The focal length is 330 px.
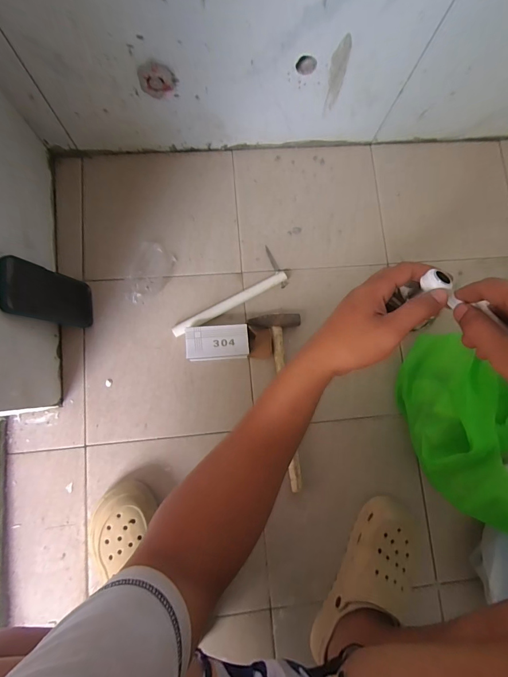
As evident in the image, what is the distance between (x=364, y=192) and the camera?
2.296 feet

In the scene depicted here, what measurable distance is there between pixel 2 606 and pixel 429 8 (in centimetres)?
108.8

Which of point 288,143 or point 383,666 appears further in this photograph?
point 288,143

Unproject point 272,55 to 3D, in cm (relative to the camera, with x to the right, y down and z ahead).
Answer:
(2.7, -42.3, 49.7)

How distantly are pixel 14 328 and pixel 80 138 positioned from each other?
0.382 m

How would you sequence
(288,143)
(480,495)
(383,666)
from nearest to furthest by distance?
(383,666)
(480,495)
(288,143)

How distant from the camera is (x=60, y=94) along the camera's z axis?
52.2 cm

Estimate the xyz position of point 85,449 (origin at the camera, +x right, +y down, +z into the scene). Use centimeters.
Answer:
(-29.2, 19.4, 57.9)

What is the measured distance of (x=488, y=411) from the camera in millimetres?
457

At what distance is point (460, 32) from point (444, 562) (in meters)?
0.862

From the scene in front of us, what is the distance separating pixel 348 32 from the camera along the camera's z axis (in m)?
0.477

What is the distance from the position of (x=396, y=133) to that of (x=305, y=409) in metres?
0.648

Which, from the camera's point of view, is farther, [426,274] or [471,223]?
[471,223]

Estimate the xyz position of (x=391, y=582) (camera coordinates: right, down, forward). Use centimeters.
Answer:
(21.5, 38.1, 52.0)

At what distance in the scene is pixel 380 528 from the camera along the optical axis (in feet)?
1.797

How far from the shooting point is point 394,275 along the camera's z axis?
12.59 inches

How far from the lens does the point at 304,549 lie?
1.914 ft

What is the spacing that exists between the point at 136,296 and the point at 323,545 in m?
0.551

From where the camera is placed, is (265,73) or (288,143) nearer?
(265,73)

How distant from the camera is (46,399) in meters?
0.545

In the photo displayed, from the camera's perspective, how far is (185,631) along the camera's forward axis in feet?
0.851

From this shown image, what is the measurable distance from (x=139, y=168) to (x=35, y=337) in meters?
0.380

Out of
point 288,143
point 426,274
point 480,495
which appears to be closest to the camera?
point 426,274
